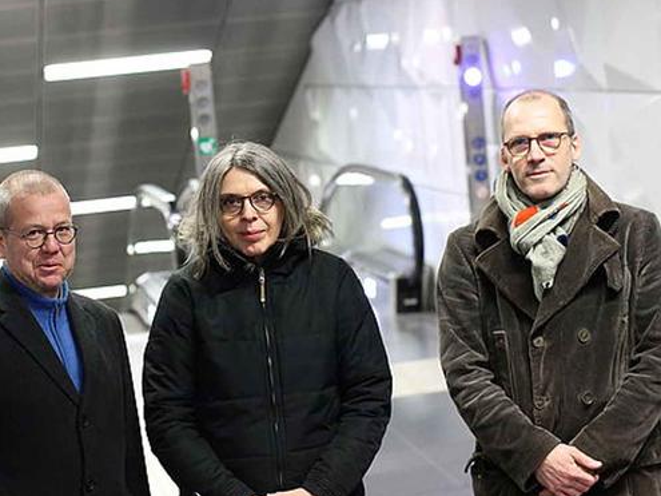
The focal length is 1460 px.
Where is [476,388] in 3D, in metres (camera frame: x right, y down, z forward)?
(0.32, 0.31, 3.26)

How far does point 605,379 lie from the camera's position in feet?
10.6

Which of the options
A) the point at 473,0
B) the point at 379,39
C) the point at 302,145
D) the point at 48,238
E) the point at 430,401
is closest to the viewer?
the point at 48,238

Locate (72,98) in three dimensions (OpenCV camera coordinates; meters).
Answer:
(-2.70, -1.57, 15.13)

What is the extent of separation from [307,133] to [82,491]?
12.6 metres

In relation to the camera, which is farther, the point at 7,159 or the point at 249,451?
the point at 7,159

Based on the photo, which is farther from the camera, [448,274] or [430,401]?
[430,401]

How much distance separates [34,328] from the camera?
306 cm

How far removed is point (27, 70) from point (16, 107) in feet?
2.75

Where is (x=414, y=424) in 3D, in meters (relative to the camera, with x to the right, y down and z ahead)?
(0.44, 0.93, 7.76)

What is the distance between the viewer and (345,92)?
13.9 metres

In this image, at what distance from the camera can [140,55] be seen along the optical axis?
14.6 meters

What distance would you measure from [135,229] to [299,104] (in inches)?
92.1

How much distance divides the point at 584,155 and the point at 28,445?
19.5 ft

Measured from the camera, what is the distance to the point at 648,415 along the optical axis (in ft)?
10.5

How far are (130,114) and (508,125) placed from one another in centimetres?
1282

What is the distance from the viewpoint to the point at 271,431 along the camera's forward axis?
3.18 m

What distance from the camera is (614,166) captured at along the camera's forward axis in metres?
8.04

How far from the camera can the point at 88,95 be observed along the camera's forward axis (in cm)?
1511

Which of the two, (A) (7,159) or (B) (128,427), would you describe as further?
(A) (7,159)

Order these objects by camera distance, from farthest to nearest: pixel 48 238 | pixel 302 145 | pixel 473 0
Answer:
pixel 302 145
pixel 473 0
pixel 48 238

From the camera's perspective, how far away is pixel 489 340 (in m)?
3.32

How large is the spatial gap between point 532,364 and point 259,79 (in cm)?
1263
